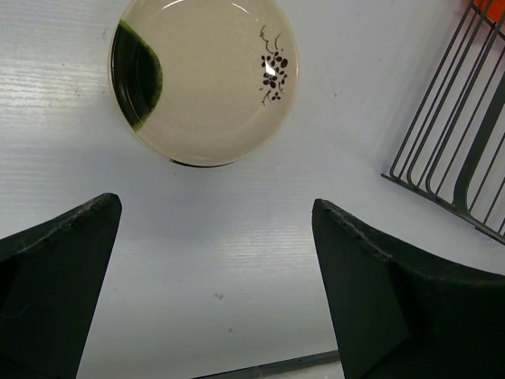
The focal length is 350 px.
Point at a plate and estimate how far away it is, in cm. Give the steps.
Pixel: (204, 61)
Opposite edges: (126, 117), (283, 13)
Size in the image = √((283 − 126)² + (117 − 13)²) = 188 px
Real size ≈ 15.4 cm
Depth = focal length × real size ÷ size in the image = 350 × 15.4 ÷ 188 = 28.7 cm
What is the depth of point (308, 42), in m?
0.319
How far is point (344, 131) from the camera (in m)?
0.347
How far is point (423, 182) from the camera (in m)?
0.386
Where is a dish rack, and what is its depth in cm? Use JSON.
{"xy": [456, 157], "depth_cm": 39.5}
